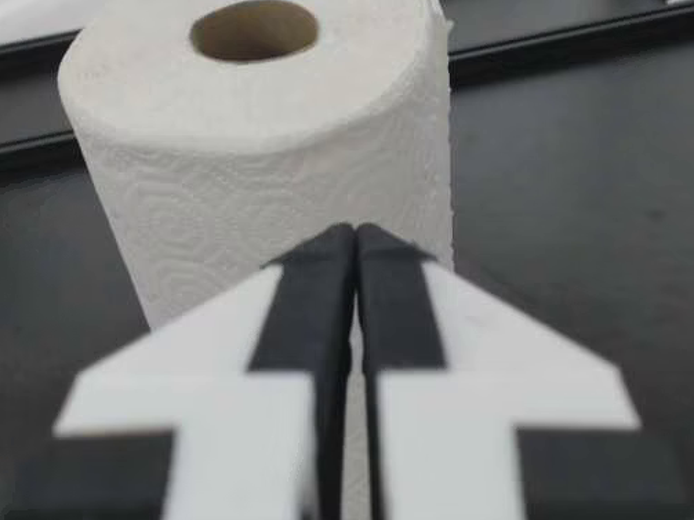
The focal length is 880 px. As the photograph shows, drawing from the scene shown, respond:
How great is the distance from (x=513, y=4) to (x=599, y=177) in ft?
0.986

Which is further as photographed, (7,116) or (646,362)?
(7,116)

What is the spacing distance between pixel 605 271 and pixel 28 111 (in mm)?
547

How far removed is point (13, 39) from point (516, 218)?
0.587m

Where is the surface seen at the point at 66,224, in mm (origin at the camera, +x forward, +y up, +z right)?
(686, 28, -219)

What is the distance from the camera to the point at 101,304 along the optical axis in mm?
612

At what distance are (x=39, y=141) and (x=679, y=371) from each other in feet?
1.799

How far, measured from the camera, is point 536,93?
0.766 metres

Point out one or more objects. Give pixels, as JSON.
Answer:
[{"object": "roll", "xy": [251, 144]}]

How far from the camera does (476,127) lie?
734 mm

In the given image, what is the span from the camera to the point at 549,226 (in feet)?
2.077

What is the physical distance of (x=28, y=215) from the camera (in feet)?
2.295

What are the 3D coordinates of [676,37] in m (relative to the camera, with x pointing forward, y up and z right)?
(0.816, 0.207, 0.307)

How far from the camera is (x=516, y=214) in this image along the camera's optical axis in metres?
0.647

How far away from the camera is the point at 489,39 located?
2.763 ft

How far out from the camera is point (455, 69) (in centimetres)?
79.9

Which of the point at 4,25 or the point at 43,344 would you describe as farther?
the point at 4,25
